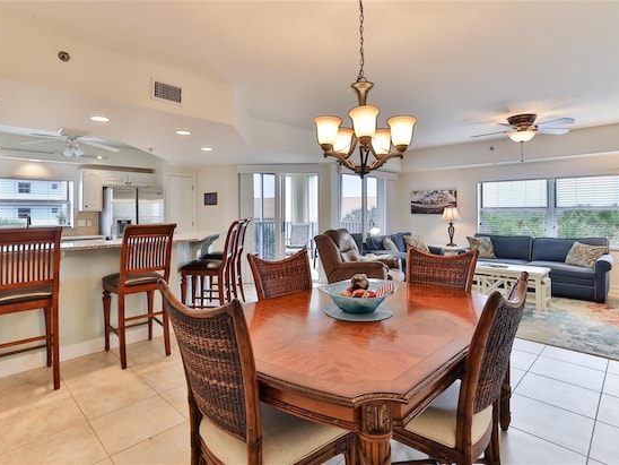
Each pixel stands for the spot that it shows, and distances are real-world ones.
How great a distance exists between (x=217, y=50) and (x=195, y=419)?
2.44 metres

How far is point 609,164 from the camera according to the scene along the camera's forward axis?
214 inches

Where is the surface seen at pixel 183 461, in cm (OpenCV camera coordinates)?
(-62, 113, 171)

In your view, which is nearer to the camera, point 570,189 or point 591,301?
point 591,301

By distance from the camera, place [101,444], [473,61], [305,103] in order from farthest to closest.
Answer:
[305,103] > [473,61] > [101,444]

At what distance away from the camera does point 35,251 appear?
2.23 m

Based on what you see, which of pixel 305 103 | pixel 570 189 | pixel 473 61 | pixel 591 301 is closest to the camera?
pixel 473 61

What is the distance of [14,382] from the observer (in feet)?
8.02

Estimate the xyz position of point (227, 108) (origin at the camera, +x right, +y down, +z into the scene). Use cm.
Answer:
(-79, -119, 332)

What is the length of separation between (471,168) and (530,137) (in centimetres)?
229

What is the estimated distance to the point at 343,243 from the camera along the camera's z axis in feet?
15.8

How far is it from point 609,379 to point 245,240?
15.9 ft

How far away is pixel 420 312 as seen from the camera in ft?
5.62

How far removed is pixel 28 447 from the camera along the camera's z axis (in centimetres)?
178

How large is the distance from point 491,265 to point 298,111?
339 cm

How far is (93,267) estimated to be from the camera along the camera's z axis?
118 inches

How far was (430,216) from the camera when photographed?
23.6ft

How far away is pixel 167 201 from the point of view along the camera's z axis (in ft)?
20.5

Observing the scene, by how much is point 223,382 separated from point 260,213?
5139 mm

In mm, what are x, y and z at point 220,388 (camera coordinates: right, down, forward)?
(-275, 481, 1071)

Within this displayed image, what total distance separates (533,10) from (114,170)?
21.0 ft

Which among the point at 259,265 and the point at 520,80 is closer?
the point at 259,265

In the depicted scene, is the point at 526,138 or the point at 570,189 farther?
the point at 570,189
